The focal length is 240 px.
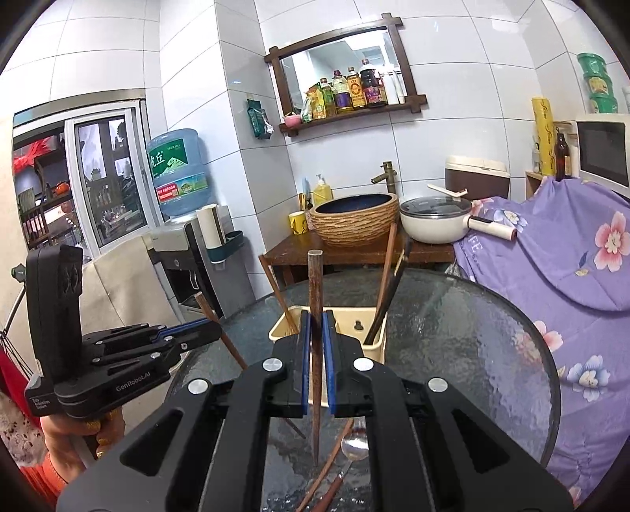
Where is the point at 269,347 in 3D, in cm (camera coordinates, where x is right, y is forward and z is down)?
(-10.1, 50.8, 20.7)

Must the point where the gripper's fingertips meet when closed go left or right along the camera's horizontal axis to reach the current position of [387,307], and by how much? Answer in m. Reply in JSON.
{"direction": "right", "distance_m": 0.087}

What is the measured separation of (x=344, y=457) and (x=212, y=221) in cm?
90.0

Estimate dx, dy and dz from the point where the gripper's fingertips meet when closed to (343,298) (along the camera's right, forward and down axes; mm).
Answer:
(74, 504, 80)

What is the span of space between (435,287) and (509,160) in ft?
2.93

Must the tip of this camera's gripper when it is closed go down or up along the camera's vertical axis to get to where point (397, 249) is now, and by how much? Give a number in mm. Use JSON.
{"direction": "up", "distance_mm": 52}

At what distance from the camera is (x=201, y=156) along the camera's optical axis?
1.04 m

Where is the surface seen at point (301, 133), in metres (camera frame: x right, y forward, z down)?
(-0.076, 1.228, -0.671)

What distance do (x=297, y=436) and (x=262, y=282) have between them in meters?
0.97

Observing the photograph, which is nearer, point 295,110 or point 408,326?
point 408,326

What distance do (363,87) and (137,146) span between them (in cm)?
117.9

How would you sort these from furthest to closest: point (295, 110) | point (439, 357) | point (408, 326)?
point (295, 110)
point (408, 326)
point (439, 357)

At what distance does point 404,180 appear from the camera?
1.12 metres

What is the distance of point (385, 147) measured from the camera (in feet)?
3.59

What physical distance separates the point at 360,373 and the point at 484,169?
40.53 inches

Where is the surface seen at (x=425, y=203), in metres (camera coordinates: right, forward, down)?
(0.416, 0.834, -0.192)

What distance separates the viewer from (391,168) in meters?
1.05

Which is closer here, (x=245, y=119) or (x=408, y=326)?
(x=408, y=326)

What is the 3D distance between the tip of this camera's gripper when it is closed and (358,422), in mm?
277

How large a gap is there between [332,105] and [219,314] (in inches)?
45.24

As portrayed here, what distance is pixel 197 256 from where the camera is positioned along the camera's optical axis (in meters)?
0.94

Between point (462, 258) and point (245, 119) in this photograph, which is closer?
point (462, 258)

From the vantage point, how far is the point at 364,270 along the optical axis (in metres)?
0.75

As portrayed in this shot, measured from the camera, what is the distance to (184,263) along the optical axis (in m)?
0.97

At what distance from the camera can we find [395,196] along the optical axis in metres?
0.98

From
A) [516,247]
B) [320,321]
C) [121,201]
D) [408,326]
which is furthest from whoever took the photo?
[121,201]

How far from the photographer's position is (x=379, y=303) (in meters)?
0.29
